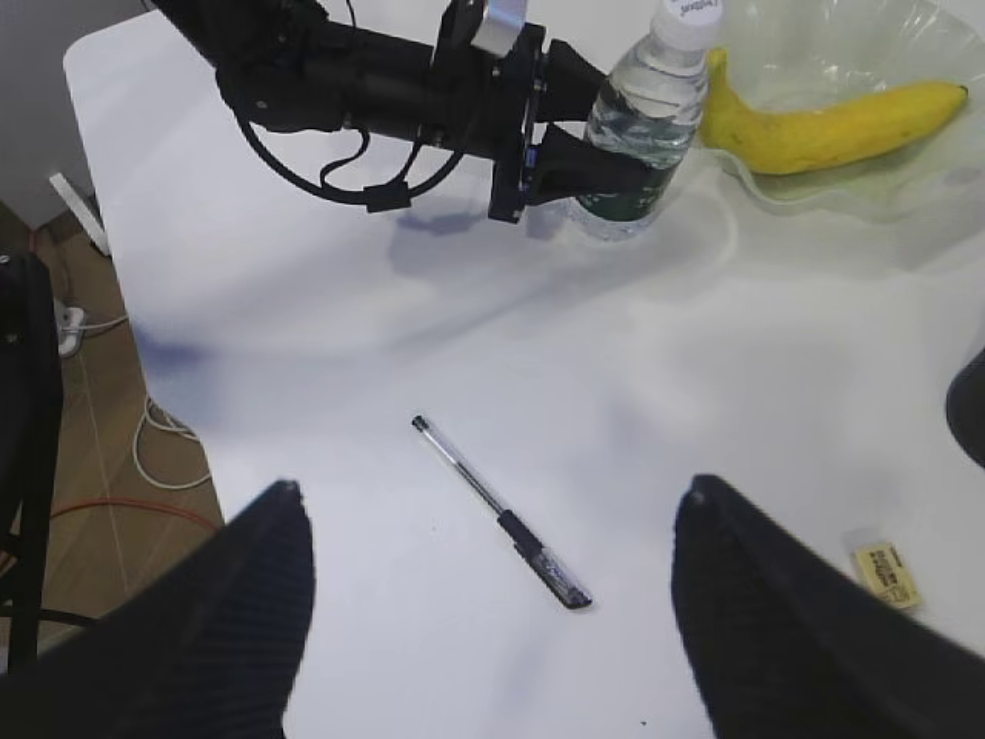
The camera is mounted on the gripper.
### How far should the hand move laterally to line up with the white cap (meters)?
0.101 metres right

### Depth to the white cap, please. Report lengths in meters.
0.367 metres

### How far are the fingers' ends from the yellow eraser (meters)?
0.359 metres

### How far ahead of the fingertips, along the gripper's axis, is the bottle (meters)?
0.319 metres

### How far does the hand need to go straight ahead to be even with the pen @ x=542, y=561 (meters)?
0.235 metres

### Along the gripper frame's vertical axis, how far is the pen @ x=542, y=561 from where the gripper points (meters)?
0.216 metres down

